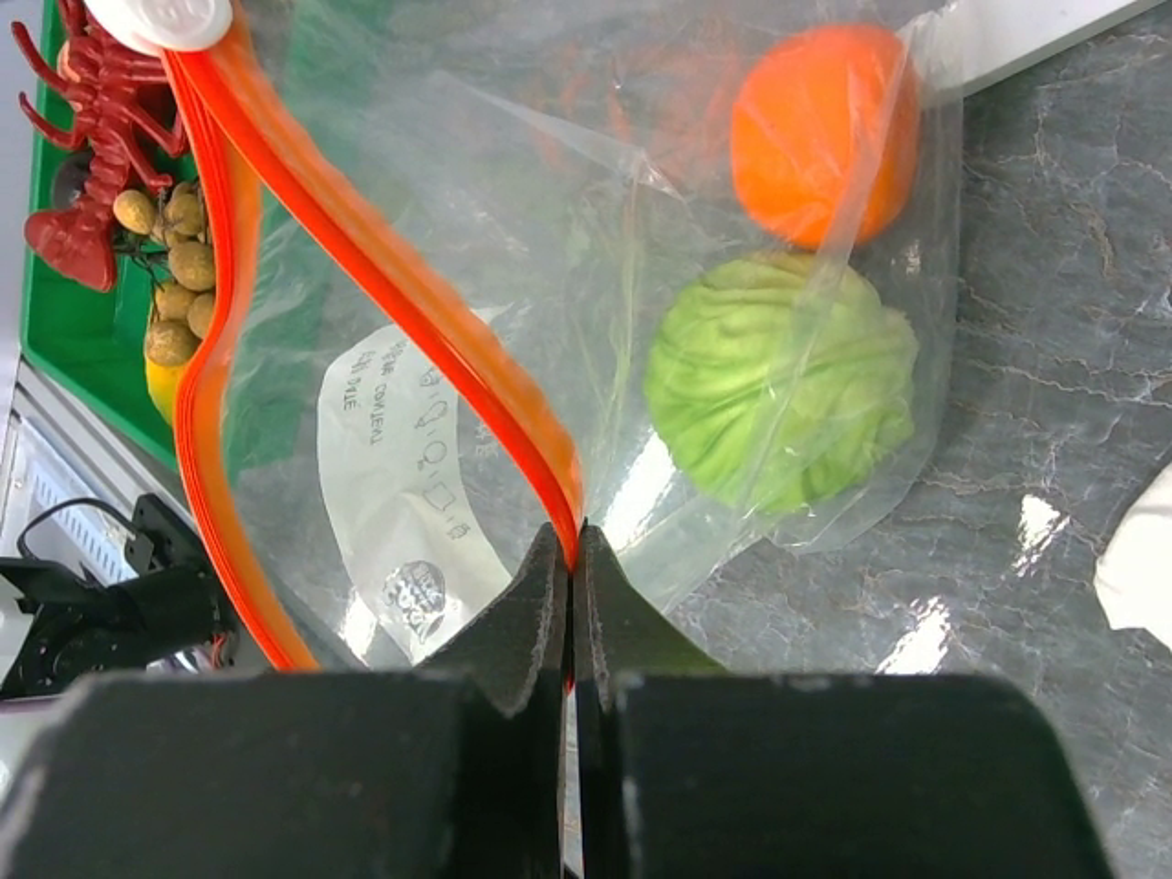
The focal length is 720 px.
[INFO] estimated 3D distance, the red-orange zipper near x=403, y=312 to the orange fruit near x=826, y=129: 0.171 m
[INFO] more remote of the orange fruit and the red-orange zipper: The orange fruit
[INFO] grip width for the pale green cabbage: 0.090 m
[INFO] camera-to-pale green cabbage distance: 0.235 m
